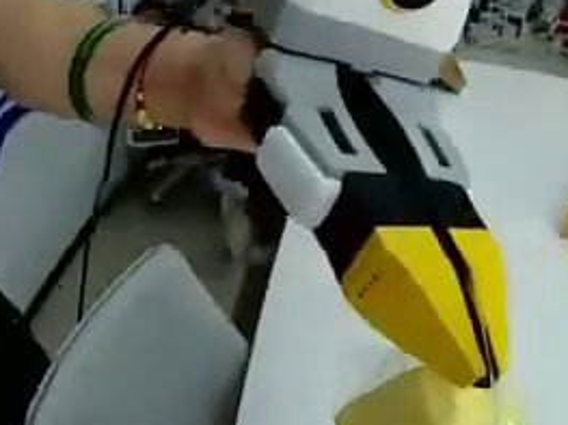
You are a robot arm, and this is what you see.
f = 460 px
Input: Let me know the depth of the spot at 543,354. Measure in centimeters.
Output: approximately 47 cm
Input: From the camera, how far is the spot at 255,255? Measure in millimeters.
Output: approximately 1860 mm
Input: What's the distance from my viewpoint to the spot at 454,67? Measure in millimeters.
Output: approximately 1352 mm
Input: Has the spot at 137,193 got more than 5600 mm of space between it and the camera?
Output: no
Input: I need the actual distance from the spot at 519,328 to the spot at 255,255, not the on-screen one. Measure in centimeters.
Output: approximately 141 cm
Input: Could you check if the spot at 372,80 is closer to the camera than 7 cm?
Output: no
